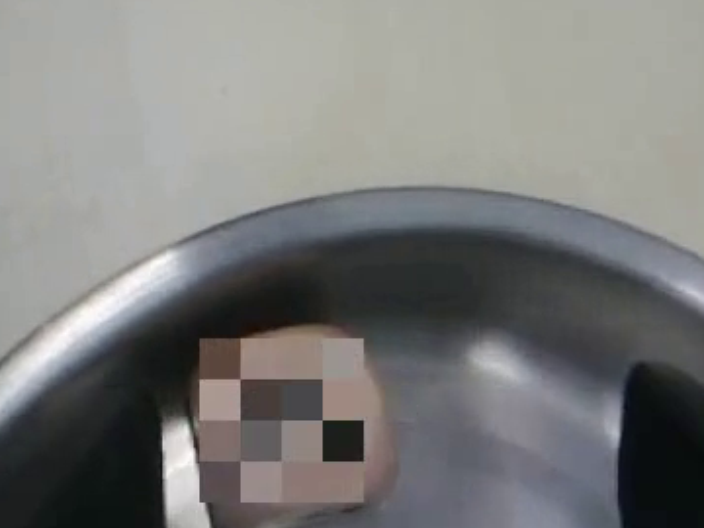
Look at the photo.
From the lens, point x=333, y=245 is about 6.2 inches away.
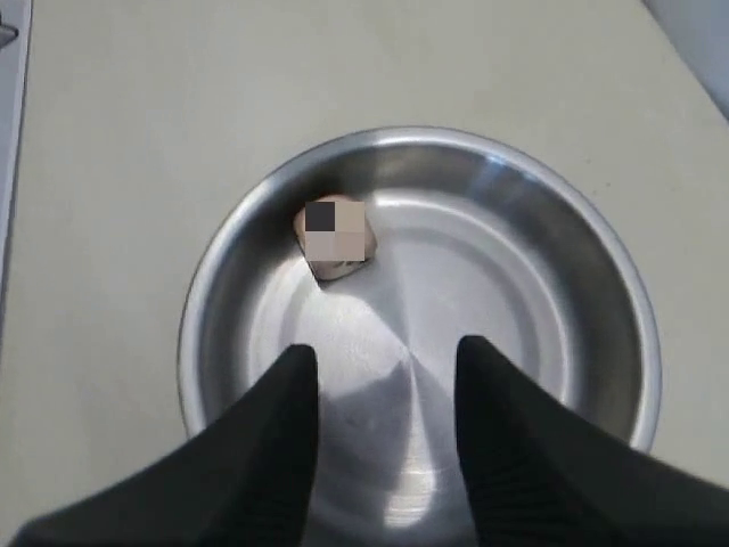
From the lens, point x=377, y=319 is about 10.1 inches away.
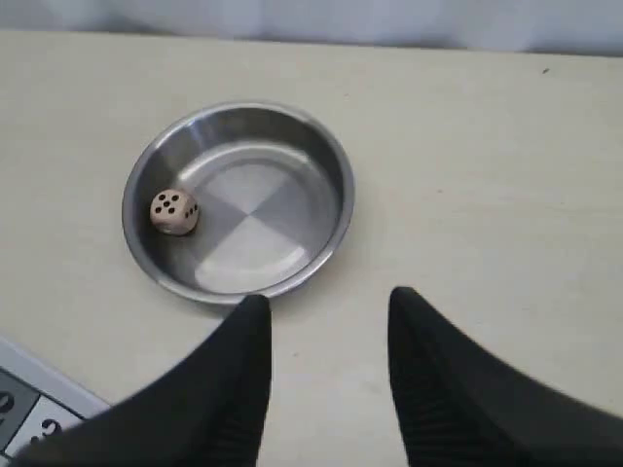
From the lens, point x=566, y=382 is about 12.9 inches away.
